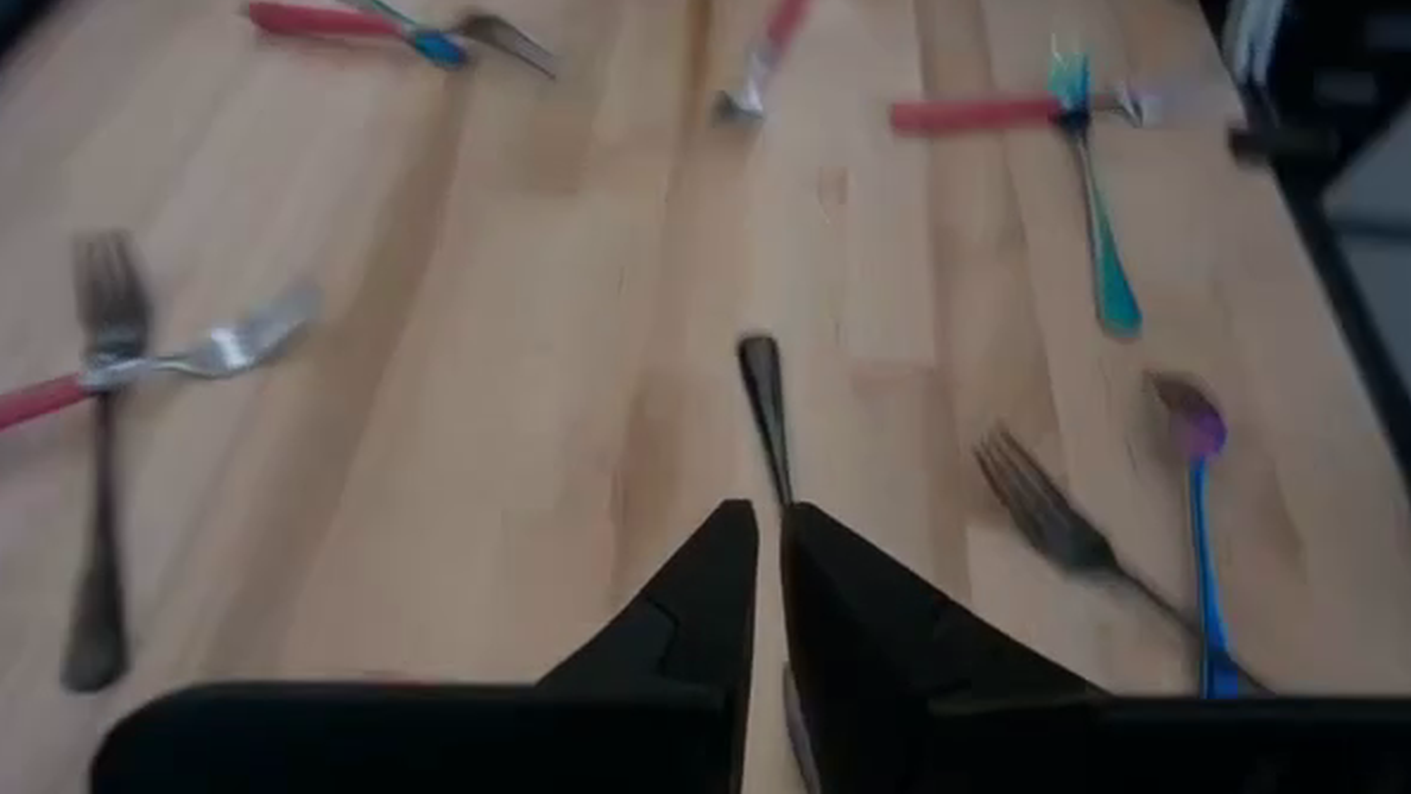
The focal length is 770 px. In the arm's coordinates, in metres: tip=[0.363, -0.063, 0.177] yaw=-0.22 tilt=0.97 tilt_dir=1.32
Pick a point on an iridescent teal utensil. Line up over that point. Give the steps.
Iridescent teal utensil: at (1120, 312)
Going straight down, the gripper lands at: (716, 786)
Offset right in the image ~ 0.196 m
Offset up in the image ~ 0.208 m
Image right, in the arm's axes = (cos(yaw), sin(yaw)) = (cos(-0.22), sin(-0.22)) = (0.976, -0.218)
Image up, in the arm's axes = (-sin(yaw), cos(yaw)) = (0.218, 0.976)
Move = offset right * image right + offset up * image up = 0.196 * (0.976, -0.218) + 0.208 * (0.218, 0.976) = (0.237, 0.160) m
Target = tip + move = (0.363, -0.063) + (0.237, 0.160) = (0.600, 0.097) m
Length of the move = sqrt(0.237**2 + 0.160**2) = 0.286 m
Already lined up (within 0.02 m)? 0.286 >= 0.02, so no
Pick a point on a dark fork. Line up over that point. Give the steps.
Dark fork: at (105, 276)
Going straight down, the gripper lands at: (716, 786)
Offset right in the image ~ -0.288 m
Offset up in the image ~ 0.213 m
Image right, in the arm's axes = (cos(yaw), sin(yaw)) = (cos(-0.22), sin(-0.22)) = (0.976, -0.218)
Image up, in the arm's axes = (-sin(yaw), cos(yaw)) = (0.218, 0.976)
Move = offset right * image right + offset up * image up = -0.288 * (0.976, -0.218) + 0.213 * (0.218, 0.976) = (-0.235, 0.271) m
Target = tip + move = (0.363, -0.063) + (-0.235, 0.271) = (0.128, 0.208) m
Length of the move = sqrt((-0.235)**2 + 0.271**2) = 0.359 m
Already lined up (within 0.02 m)? 0.359 >= 0.02, so no
